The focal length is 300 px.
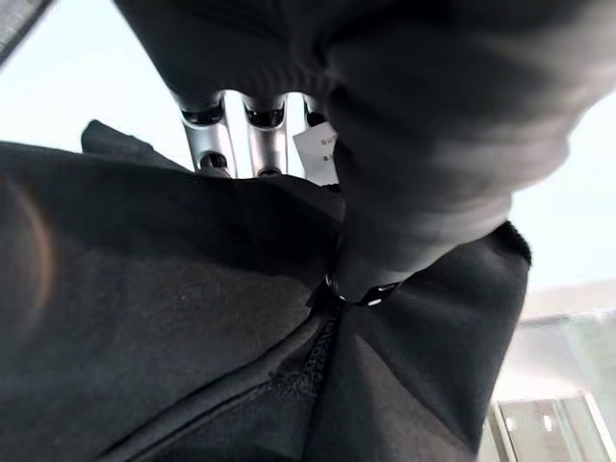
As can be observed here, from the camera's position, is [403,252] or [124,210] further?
[124,210]

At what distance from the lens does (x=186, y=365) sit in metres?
0.092

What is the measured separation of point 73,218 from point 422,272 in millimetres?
135

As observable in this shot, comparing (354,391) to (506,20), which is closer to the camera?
(506,20)

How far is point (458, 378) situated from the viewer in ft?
0.344

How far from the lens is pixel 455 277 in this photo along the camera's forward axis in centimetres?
11.4

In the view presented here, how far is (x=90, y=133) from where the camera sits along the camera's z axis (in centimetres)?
16.3

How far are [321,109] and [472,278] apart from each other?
0.094m

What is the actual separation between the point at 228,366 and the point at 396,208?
0.069 meters

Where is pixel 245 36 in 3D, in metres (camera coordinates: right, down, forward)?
(-0.014, -0.043, 0.061)

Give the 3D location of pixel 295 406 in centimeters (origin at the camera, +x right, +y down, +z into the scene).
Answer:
(-0.6, 4.9, 9.3)

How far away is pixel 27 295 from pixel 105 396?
0.047 m

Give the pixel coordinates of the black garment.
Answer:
(173, 317)

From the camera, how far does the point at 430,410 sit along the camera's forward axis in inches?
4.06

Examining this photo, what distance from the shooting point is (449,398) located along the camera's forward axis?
0.341 ft

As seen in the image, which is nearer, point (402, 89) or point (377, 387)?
point (402, 89)

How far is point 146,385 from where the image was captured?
0.089 metres

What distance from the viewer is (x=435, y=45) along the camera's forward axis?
43 millimetres
